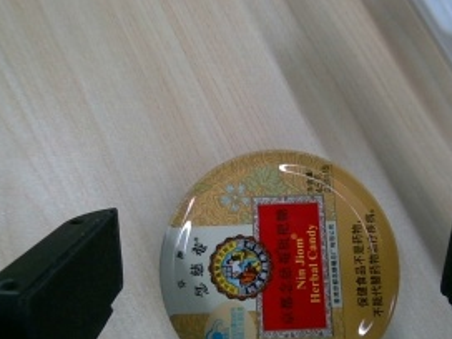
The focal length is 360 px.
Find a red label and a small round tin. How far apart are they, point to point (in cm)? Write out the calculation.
Red label: at (293, 296), depth ≈ 10.3 cm
Small round tin: at (281, 270), depth ≈ 10.4 cm
Gap in the image plane ≈ 0.8 cm
Depth gap = 10.4 - 10.3 = 0.1 cm
Total distance = sqrt(gap in the image plane^2 + depth gap^2) = sqrt(0.8^2 + 0.1^2) = 0.8 cm
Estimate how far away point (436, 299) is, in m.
0.126
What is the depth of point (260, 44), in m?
0.139
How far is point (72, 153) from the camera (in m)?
0.131
